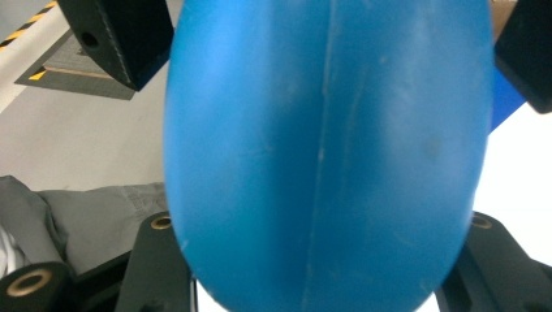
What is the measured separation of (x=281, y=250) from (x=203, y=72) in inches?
1.45

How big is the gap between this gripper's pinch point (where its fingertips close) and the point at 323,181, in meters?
0.062

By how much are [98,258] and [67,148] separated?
995 millimetres

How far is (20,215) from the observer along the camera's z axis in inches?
14.96

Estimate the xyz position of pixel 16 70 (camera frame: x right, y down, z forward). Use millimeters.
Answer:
(-1323, -434, 1437)

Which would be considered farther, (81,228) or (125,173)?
(125,173)

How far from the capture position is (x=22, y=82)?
4.540ft

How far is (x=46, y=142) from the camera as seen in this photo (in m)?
1.182

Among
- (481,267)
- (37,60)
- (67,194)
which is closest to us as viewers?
(481,267)

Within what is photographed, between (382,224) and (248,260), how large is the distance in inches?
1.06

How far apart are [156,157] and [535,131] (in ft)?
3.717

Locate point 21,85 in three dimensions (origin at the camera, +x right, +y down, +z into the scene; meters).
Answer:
(-1.239, -0.345, 1.371)

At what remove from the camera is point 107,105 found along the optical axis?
130.0 centimetres

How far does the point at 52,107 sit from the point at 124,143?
17.37 inches

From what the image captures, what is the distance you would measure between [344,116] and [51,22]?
7.419ft

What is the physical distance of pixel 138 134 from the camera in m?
1.212

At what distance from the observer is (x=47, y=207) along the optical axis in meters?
0.404

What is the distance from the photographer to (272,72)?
1.84 inches

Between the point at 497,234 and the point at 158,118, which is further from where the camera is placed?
the point at 158,118

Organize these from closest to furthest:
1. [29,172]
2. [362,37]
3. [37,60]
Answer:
[362,37]
[29,172]
[37,60]

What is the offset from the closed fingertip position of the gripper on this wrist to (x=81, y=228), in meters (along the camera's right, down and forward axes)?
(-0.288, 0.098, 0.291)

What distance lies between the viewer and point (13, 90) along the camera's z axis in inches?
53.16

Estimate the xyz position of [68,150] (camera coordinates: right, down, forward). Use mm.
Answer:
(-857, -23, 1162)

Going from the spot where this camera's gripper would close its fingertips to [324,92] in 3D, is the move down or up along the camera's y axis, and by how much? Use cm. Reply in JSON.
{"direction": "up", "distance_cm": 1.7}

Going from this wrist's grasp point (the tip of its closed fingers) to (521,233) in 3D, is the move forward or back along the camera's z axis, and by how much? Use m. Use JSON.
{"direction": "forward", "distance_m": 0.222}

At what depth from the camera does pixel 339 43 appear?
0.045 m
